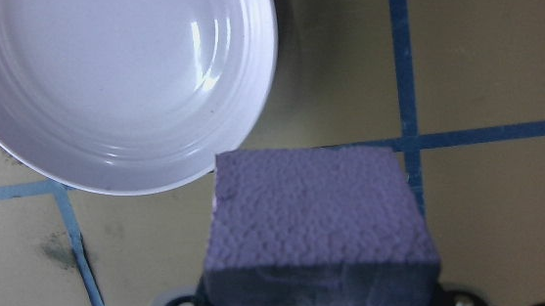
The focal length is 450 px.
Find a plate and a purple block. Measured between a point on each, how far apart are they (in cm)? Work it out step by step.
Plate: at (117, 32), depth ≈ 27.0 cm
Purple block: at (322, 245), depth ≈ 10.9 cm
Difference across the image ≈ 12.9 cm
Depth difference = 27.0 − 10.9 = 16.1 cm
Straight-line distance = √(difference across the image² + depth difference²) = √(12.9² + 16.1²) = 20.6 cm
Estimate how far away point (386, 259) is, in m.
0.106
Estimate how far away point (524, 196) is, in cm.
28.3
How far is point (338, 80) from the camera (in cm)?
27.0
